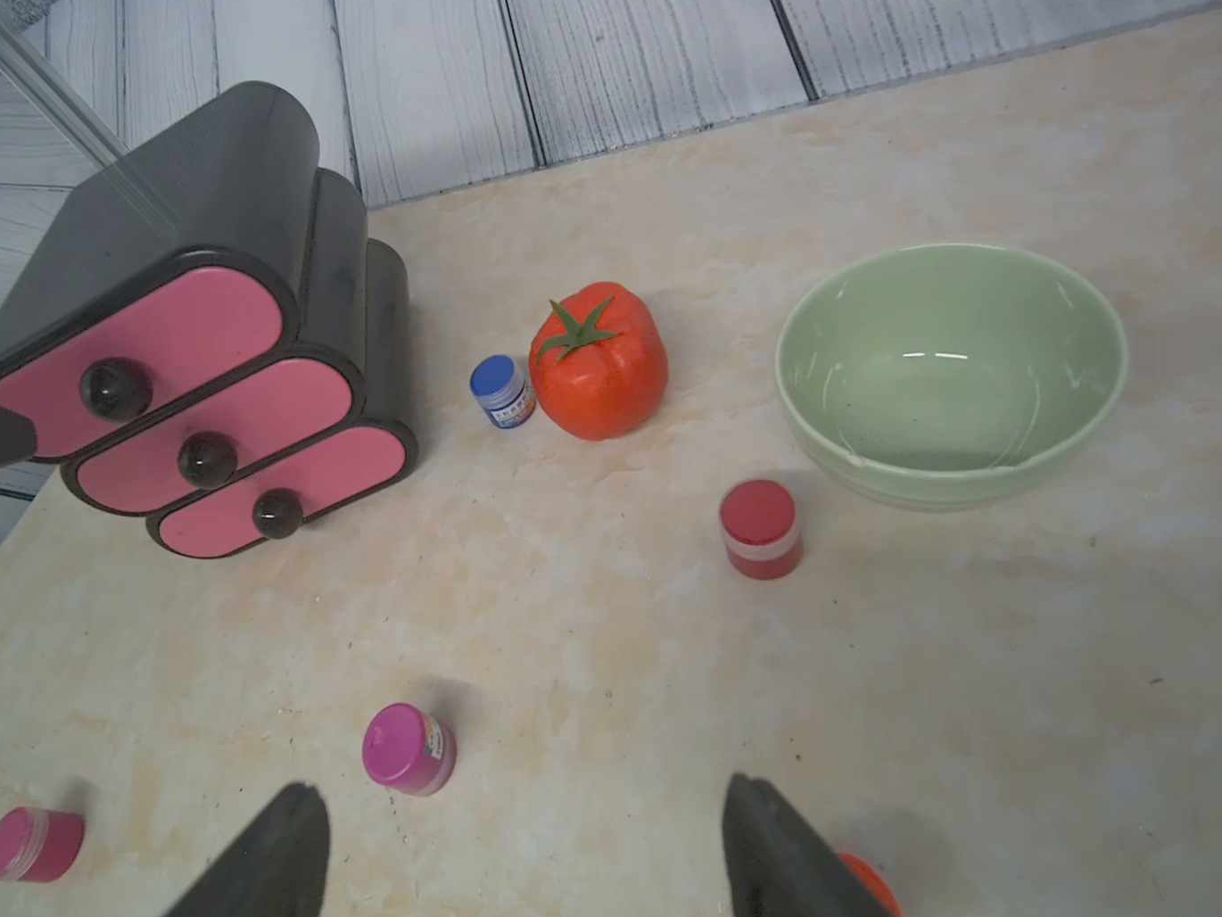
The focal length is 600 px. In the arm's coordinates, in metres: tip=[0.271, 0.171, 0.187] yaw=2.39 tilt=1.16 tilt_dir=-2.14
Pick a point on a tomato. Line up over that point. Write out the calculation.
Tomato: at (595, 358)
Going straight down, the gripper lands at: (716, 879)
Gap right in the picture: about -0.014 m
Gap up in the picture: about 0.202 m
Picture right, in the arm's axes = (cos(yaw), sin(yaw)) = (cos(2.39), sin(2.39)) = (-0.731, 0.683)
Picture up, in the arm's axes = (-sin(yaw), cos(yaw)) = (-0.683, -0.731)
Move = gap right * picture right + gap up * picture up = -0.014 * (-0.731, 0.683) + 0.202 * (-0.683, -0.731) = (-0.128, -0.157) m
New position = tip + move = (0.271, 0.171) + (-0.128, -0.157) = (0.143, 0.014) m
Distance to move = sqrt((-0.128)^2 + (-0.157)^2) = 0.203 m
Lined up before moving (within 0.02 m)? 0.203 >= 0.02, so no
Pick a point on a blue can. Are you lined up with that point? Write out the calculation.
Blue can: at (499, 384)
Going straight down, the gripper lands at: (716, 879)
Gap right in the picture: about -0.082 m
Gap up in the picture: about 0.236 m
Picture right, in the arm's axes = (cos(yaw), sin(yaw)) = (cos(2.39), sin(2.39)) = (-0.731, 0.683)
Picture up, in the arm's axes = (-sin(yaw), cos(yaw)) = (-0.683, -0.731)
Move = gap right * picture right + gap up * picture up = -0.082 * (-0.731, 0.683) + 0.236 * (-0.683, -0.731) = (-0.101, -0.229) m
New position = tip + move = (0.271, 0.171) + (-0.101, -0.229) = (0.170, -0.058) m
Distance to move = sqrt((-0.101)^2 + (-0.229)^2) = 0.250 m
Lined up (within 0.02 m)? 0.250 >= 0.02, so no
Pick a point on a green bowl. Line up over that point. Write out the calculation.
Green bowl: at (952, 354)
Going straight down, the gripper lands at: (716, 879)
Gap right in the picture: about 0.142 m
Gap up in the picture: about 0.181 m
Picture right, in the arm's axes = (cos(yaw), sin(yaw)) = (cos(2.39), sin(2.39)) = (-0.731, 0.683)
Picture up, in the arm's axes = (-sin(yaw), cos(yaw)) = (-0.683, -0.731)
Move = gap right * picture right + gap up * picture up = 0.142 * (-0.731, 0.683) + 0.181 * (-0.683, -0.731) = (-0.227, -0.035) m
New position = tip + move = (0.271, 0.171) + (-0.227, -0.035) = (0.044, 0.136) m
Distance to move = sqrt((-0.227)^2 + (-0.035)^2) = 0.230 m
Lined up before moving (within 0.02 m)? 0.230 >= 0.02, so no
